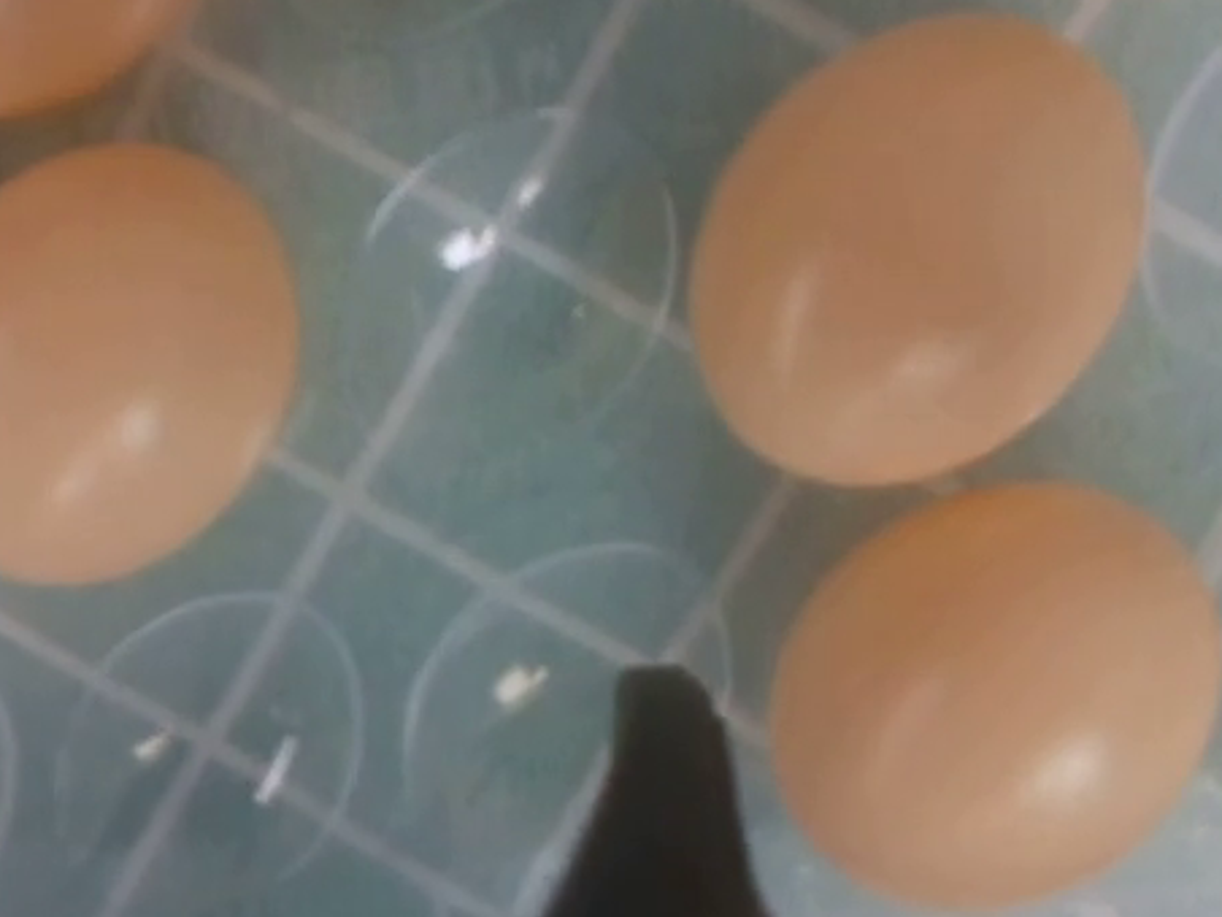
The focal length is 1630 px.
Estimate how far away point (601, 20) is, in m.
0.20
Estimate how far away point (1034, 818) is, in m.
0.17
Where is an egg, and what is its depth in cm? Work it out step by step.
Location: (996, 688)
Opposite edges: (833, 860), (1162, 531)
Size in the image = sqrt((1162 - 833)^2 + (860 - 531)^2) = 465 px
True size: about 4.9 cm
Depth = focal length * true size / size in the image = 1630 * 4.9 / 465 = 17.2 cm
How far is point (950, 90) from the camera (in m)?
0.17
